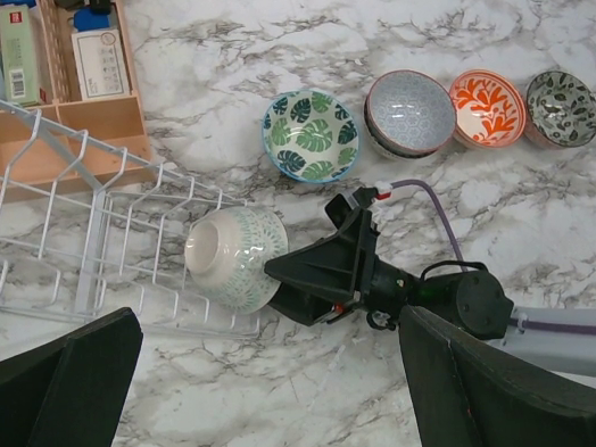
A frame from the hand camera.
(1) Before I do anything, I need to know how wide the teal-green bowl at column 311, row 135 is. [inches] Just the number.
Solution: 5
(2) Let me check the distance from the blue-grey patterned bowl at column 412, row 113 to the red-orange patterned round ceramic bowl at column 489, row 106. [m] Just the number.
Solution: 0.14
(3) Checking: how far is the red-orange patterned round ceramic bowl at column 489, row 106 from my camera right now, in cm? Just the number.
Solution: 64
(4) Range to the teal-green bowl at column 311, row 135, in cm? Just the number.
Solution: 59
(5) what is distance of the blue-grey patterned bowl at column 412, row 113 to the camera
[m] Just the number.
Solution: 0.58
